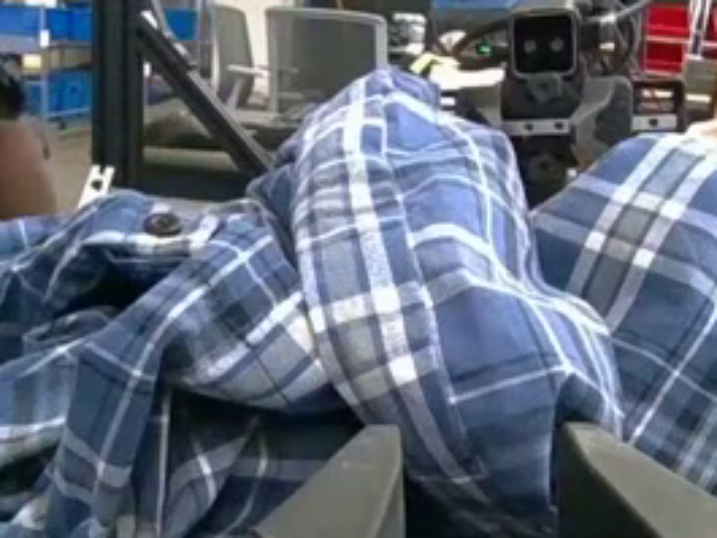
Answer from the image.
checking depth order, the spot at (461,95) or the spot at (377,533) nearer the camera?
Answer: the spot at (377,533)
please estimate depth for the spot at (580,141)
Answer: 56.5 centimetres
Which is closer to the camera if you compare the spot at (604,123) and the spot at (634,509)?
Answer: the spot at (634,509)
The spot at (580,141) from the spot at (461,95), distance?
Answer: 8.5 centimetres
